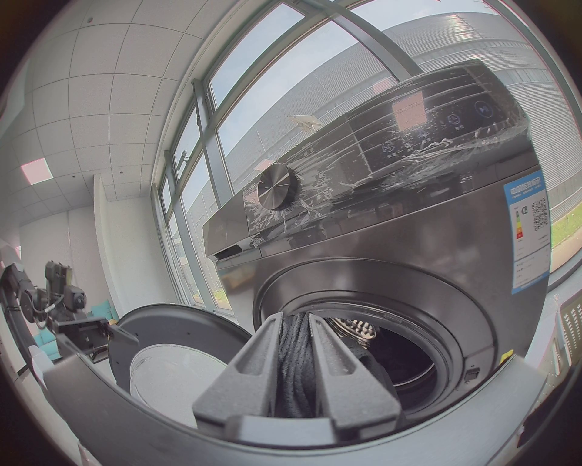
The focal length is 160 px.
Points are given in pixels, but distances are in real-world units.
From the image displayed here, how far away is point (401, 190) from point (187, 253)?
2.812m

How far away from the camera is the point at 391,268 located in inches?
5.73

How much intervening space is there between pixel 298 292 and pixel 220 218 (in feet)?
0.706

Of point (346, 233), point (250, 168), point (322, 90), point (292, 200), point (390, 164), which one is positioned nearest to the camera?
point (390, 164)

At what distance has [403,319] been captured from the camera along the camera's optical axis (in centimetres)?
14.8

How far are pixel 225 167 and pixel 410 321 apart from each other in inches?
63.66

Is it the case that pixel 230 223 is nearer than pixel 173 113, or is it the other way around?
pixel 230 223

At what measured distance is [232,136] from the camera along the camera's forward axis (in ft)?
4.210

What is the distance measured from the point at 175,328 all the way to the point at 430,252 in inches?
16.98

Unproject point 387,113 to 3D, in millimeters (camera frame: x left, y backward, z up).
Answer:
(-92, -114, 114)

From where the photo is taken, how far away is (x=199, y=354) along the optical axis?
25.3 cm

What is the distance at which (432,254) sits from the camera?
11.8 centimetres

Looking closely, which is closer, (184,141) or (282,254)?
(282,254)

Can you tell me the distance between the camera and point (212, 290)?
2231 millimetres

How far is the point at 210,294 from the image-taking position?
90.28 inches

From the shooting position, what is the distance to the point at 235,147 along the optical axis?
129.0cm

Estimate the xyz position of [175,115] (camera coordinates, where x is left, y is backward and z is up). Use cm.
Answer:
(174.1, -169.3, 177.0)

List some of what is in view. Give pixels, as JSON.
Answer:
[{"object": "garment", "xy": [295, 358]}]
